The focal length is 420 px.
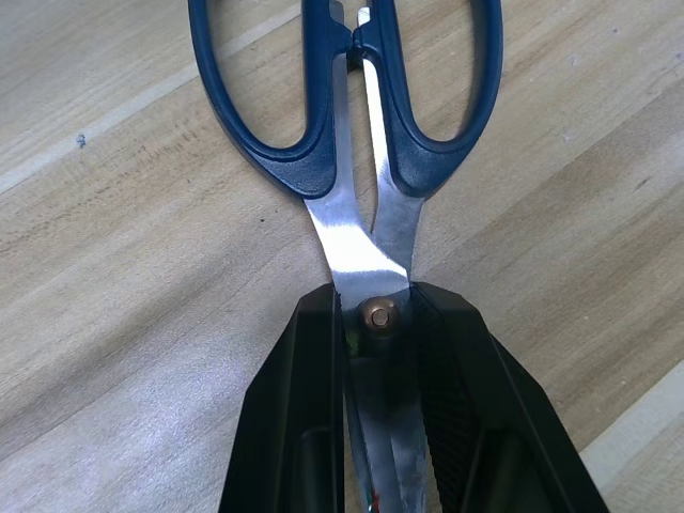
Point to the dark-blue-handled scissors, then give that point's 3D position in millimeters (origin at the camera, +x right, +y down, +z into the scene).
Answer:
(369, 161), at (7, -25, 111)

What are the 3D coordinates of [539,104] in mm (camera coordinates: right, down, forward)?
(56, -44, 118)

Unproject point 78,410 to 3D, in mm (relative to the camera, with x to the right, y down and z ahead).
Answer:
(-63, 37, 100)

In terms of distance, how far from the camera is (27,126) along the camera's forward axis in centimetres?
11.2

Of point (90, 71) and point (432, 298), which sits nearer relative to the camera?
point (432, 298)

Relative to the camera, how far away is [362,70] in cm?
11.5

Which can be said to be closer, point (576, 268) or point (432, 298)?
point (432, 298)

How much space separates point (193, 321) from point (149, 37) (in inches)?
3.16

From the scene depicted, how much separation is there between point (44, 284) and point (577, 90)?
0.15 meters

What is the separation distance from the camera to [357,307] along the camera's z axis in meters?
0.10

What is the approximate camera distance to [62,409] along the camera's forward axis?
3.95 inches

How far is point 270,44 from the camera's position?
0.12 meters

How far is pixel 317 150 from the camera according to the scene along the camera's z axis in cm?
10.4

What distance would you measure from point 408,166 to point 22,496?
0.396 ft

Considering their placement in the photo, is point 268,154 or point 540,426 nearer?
point 540,426

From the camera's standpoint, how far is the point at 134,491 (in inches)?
3.84

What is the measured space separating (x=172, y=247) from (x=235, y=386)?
1.52 inches

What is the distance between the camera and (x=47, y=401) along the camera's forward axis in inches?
3.96
